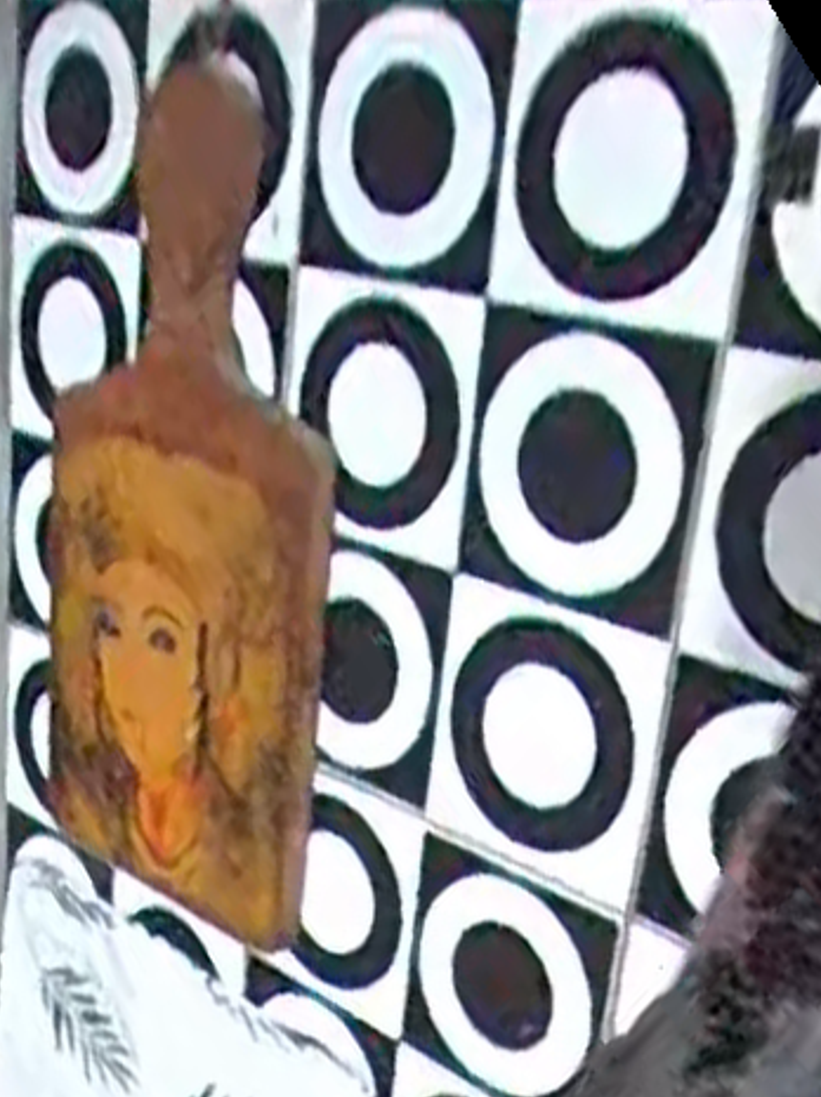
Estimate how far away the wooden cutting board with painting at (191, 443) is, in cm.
76.5
